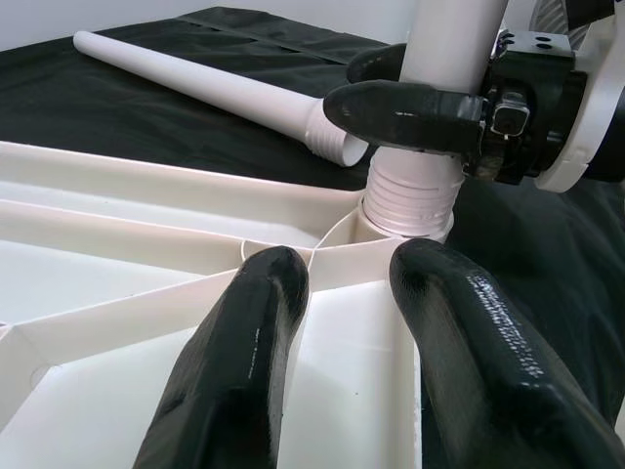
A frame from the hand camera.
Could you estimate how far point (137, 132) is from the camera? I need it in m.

0.312 meters, roughly.

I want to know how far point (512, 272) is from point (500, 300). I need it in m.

Somewhere around 0.192 meters.

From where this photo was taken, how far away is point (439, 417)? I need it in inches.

About 2.8 inches from the camera.

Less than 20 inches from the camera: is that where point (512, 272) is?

Yes

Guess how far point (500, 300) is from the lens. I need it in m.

The depth is 0.066 meters.

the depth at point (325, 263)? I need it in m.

0.190 meters, roughly.

